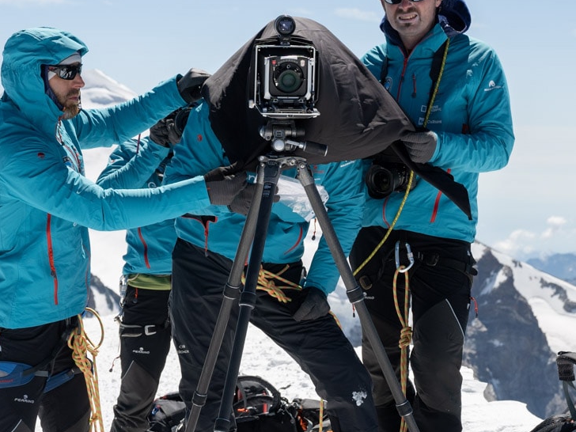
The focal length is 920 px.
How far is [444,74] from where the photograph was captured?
232 inches

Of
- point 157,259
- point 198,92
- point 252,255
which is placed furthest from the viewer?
point 157,259

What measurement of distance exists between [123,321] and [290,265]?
200cm

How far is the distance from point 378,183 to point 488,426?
3483mm

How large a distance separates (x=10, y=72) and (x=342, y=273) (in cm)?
215

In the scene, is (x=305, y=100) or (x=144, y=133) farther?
(x=144, y=133)

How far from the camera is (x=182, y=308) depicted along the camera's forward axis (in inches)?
210

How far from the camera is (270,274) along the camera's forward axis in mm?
5282

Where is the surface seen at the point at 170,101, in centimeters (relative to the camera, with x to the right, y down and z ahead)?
(-75, -72, 592)

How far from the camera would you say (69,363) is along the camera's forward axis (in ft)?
17.9

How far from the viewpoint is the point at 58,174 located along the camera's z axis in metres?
4.81

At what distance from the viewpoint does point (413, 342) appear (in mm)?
5796

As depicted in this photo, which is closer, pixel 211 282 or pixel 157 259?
pixel 211 282

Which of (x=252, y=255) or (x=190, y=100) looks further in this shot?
(x=190, y=100)

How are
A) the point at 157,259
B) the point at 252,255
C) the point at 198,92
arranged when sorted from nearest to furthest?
the point at 252,255, the point at 198,92, the point at 157,259

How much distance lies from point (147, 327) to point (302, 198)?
194cm

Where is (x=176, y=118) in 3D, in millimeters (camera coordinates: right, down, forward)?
(-697, -605, 5806)

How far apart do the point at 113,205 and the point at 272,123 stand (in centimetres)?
91

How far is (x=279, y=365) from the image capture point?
1182 cm

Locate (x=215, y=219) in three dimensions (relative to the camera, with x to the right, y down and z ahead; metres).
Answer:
(-0.42, 0.02, 5.31)

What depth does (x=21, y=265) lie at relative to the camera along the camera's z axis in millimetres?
5175

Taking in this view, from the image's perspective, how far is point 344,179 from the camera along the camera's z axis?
18.4 feet

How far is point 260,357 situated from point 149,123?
666 centimetres
